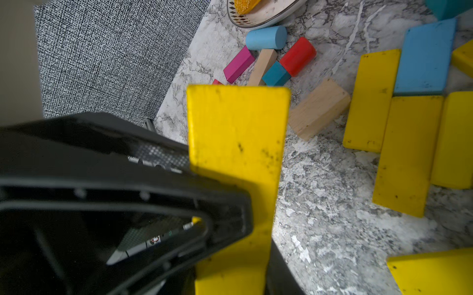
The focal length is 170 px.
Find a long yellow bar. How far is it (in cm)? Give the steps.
Pixel: (377, 74)
Edges: (361, 149), (381, 52)
Span in the image = √((381 − 361)² + (149 − 52)²) = 99 px
Real span ≈ 9.3 cm
Distance = focal length × real span / span in the image = 170 × 9.3 / 99 = 16.0 cm
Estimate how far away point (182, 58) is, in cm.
54.1
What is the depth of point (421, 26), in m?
0.146
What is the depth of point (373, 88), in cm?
16.1
